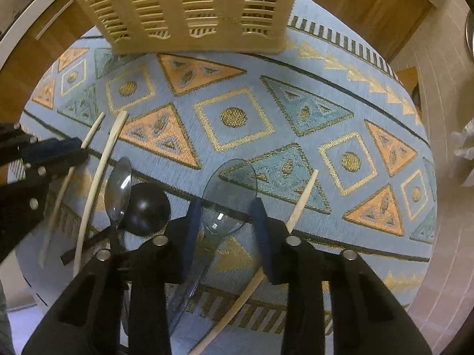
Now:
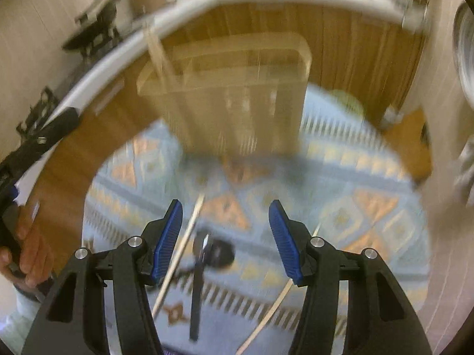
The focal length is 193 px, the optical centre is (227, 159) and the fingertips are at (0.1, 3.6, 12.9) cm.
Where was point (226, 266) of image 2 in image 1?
[158, 229]
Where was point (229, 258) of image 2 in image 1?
[160, 217]
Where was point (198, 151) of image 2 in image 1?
[130, 48]
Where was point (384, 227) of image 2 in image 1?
[402, 185]
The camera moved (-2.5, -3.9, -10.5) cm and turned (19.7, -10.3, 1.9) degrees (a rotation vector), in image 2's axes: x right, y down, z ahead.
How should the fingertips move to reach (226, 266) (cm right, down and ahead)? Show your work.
Match in image 1: (158, 229)
Lens distortion: too large to triangulate
Estimated depth ≈ 21.6 cm
Right of the camera ≈ -0.1 cm
Down from the camera ≈ 13.6 cm
From the fingertips = (right, down, depth) − fingertips = (-0.1, 13.6, 21.6) − (0.1, 3.6, 12.9) = (-0.2, 10.0, 8.7) cm
If I closed now, would that point be between the fingertips? no
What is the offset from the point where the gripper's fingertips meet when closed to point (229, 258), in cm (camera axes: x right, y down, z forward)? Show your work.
Match in image 1: (160, 217)
Lens distortion: too large to triangulate
Estimated depth ≈ 21.8 cm
Right of the camera ≈ 0.2 cm
Down from the camera ≈ 12.4 cm
From the fingertips = (right, down, depth) − fingertips = (0.2, 12.4, 21.8) − (0.1, 3.6, 12.9) = (0.1, 8.8, 8.9) cm
If I closed now, would that point be between the fingertips? no
